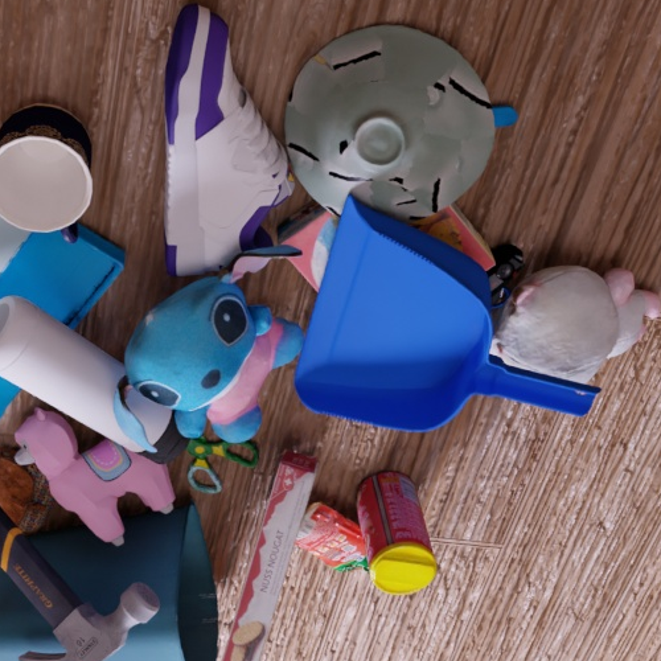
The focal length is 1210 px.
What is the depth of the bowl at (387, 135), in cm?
99.3
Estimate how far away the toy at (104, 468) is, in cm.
121.3
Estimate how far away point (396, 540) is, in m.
1.22
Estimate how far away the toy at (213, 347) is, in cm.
108.4
